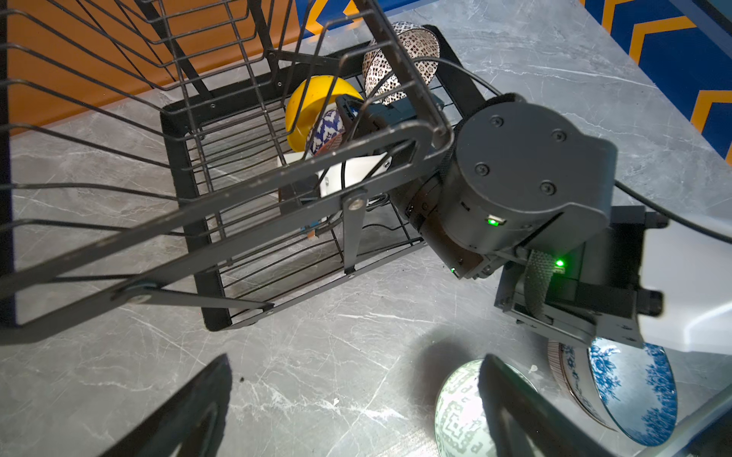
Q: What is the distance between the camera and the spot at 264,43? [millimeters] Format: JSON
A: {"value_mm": 306}
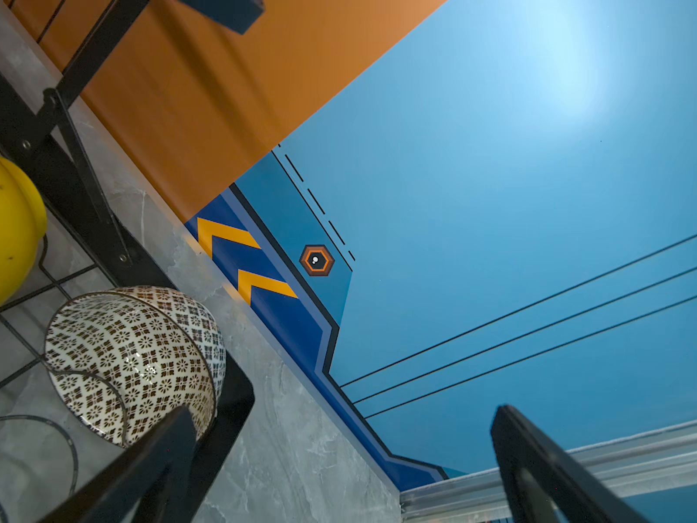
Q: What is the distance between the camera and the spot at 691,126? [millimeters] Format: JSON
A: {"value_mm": 271}
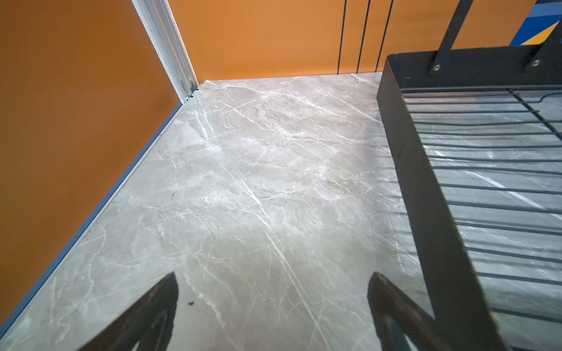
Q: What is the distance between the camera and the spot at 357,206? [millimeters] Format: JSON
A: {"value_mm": 196}
